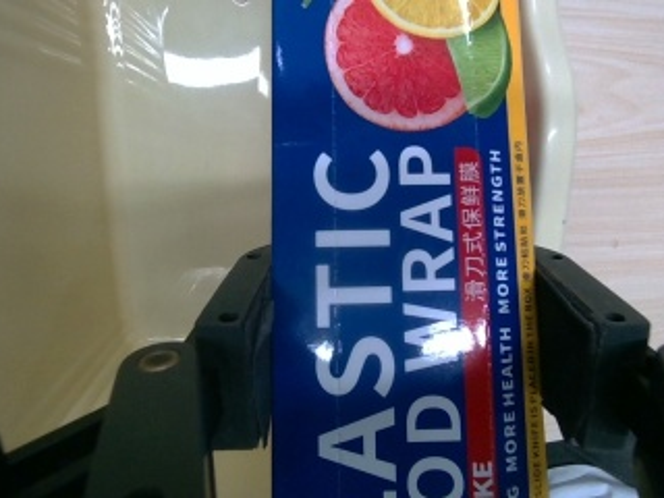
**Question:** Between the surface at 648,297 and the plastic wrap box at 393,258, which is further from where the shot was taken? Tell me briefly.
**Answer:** the surface at 648,297

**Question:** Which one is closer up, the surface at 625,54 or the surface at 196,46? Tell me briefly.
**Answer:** That would be the surface at 196,46.

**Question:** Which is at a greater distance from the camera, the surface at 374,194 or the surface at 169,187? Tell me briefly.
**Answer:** The surface at 169,187 is further away.

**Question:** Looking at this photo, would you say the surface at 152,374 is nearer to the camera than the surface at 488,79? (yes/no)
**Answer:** yes

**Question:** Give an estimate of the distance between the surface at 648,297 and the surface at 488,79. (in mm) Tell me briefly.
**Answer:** Looks like 304mm.

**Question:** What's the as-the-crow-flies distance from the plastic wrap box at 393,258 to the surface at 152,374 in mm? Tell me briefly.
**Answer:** Estimated: 45mm.

